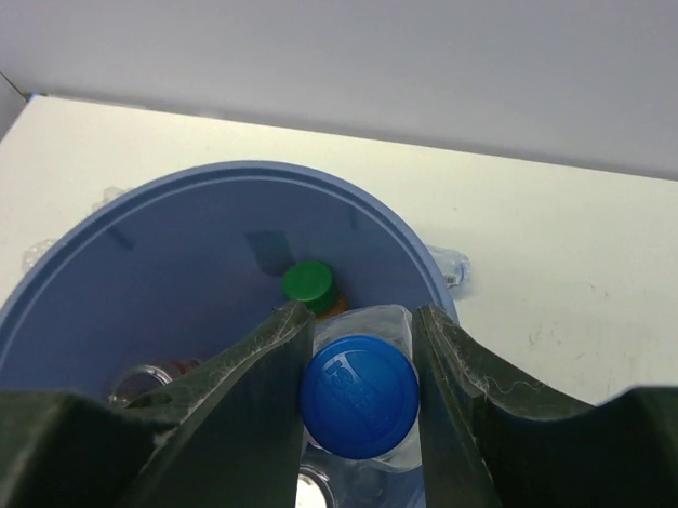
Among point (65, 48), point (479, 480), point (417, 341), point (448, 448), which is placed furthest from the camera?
point (65, 48)

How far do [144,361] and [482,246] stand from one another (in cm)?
38.4

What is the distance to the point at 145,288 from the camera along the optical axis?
32.1 cm

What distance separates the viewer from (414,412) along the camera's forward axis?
108 mm

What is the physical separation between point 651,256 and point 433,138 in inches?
11.88

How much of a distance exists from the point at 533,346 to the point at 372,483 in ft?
0.94

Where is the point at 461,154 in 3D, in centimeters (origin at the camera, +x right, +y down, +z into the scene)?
(16.3, -13.3, 61.4)

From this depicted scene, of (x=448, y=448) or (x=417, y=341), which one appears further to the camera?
(x=417, y=341)

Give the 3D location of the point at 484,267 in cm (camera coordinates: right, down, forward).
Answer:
(17.0, 1.6, 53.6)

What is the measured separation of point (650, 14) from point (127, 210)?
465 millimetres

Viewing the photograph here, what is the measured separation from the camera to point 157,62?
0.63 metres

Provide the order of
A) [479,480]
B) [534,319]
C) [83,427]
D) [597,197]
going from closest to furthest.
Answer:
[83,427] → [479,480] → [534,319] → [597,197]

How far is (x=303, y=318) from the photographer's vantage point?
12.8 cm

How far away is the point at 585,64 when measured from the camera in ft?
1.52

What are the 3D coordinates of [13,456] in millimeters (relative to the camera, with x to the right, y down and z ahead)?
(-21, 13, 32)

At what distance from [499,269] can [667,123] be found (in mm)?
248

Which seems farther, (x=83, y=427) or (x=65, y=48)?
(x=65, y=48)

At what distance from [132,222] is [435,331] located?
0.24 m

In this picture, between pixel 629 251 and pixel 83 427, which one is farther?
pixel 629 251

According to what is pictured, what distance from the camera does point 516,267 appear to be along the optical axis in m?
0.53

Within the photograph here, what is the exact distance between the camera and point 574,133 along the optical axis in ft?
1.79

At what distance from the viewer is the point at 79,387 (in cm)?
29.4

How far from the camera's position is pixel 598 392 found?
458mm
